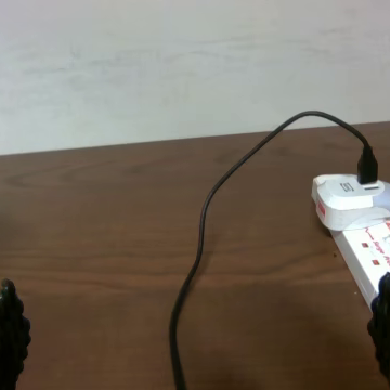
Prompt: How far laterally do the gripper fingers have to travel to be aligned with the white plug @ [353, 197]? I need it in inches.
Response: Should be 5.7 inches to the right.

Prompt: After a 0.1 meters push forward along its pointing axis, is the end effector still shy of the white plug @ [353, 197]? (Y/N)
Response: Y

